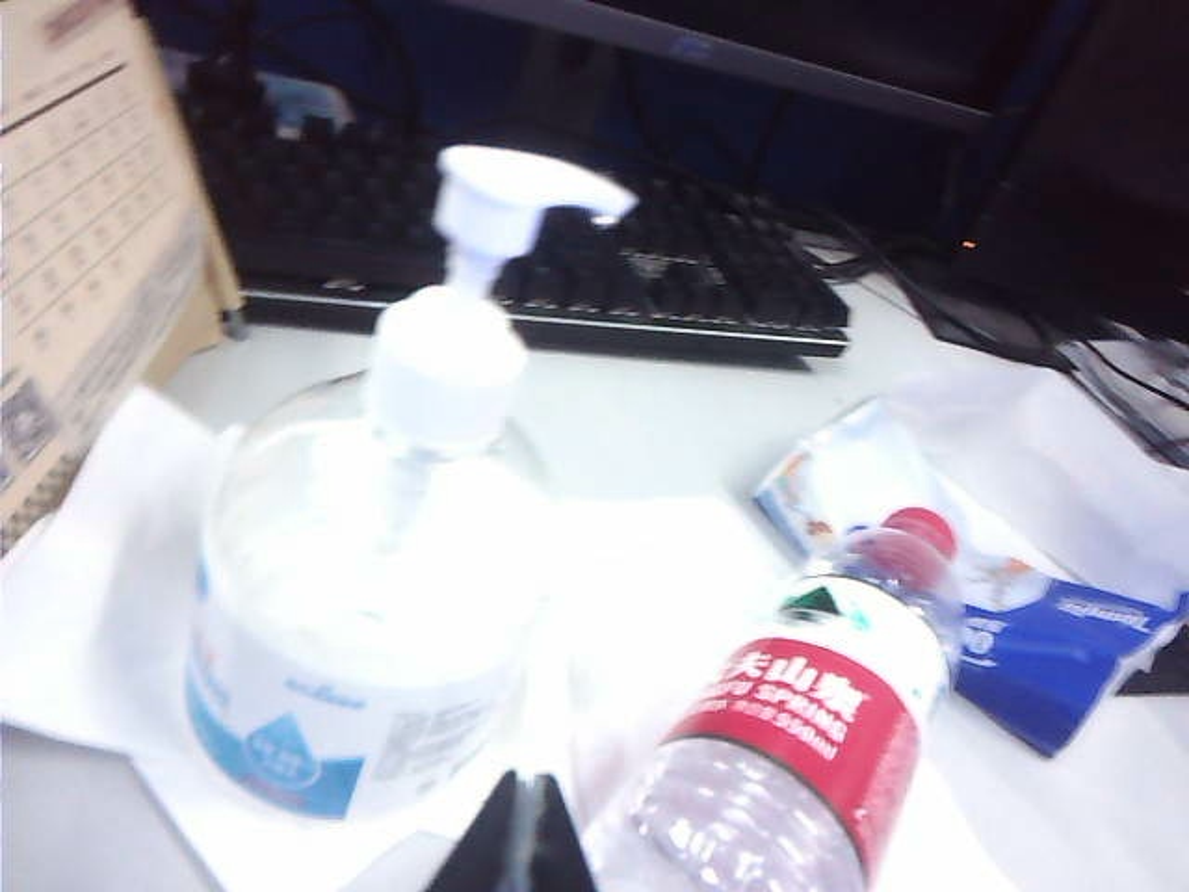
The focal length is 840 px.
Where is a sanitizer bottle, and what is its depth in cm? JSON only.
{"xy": [368, 586], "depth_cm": 17.5}
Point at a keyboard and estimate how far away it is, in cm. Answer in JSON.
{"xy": [703, 277], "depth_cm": 48.2}
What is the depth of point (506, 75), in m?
0.54
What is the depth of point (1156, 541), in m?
0.34
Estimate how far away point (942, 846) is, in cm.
28.1
